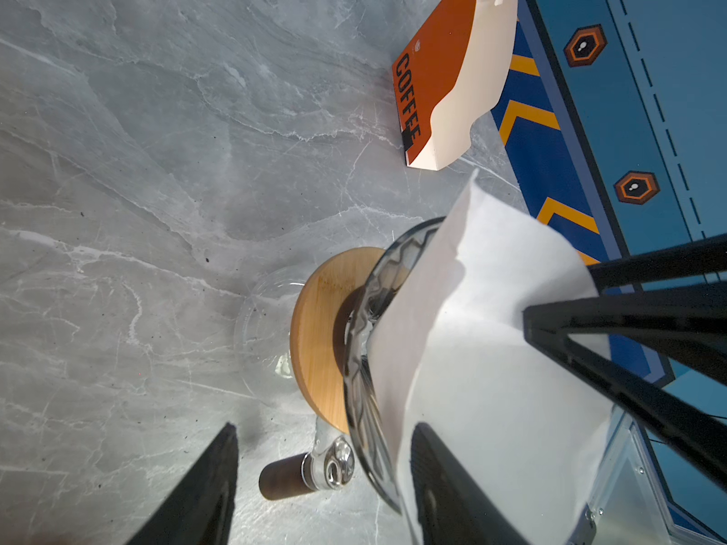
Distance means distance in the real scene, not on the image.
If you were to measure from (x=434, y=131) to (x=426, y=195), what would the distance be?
0.249ft

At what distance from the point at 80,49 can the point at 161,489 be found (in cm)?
31.3

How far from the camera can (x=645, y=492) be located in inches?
23.87

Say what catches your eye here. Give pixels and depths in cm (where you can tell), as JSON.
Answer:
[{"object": "small brown vial", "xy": [284, 476], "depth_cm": 19.8}, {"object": "glass dripper", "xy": [366, 330]}, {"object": "white paper coffee filter", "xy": [482, 330]}]

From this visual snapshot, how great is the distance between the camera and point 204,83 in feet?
0.84

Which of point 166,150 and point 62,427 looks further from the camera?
point 166,150

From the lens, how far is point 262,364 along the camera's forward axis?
257 millimetres

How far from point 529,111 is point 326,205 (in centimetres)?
41.6

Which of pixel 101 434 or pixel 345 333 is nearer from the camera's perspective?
pixel 345 333

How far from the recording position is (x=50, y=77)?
193mm

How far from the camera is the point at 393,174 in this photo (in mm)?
368

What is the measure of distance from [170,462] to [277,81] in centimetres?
32.6

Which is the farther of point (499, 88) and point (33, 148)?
point (499, 88)

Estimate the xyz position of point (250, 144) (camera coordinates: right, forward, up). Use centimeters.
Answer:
(-10.7, 27.3, 11.2)

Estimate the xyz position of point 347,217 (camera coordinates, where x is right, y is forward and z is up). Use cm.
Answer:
(-1.9, 32.5, 5.5)

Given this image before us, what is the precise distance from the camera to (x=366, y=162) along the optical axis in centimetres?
34.8

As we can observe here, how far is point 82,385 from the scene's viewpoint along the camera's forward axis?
0.612 feet

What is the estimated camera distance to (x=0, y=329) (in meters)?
0.17
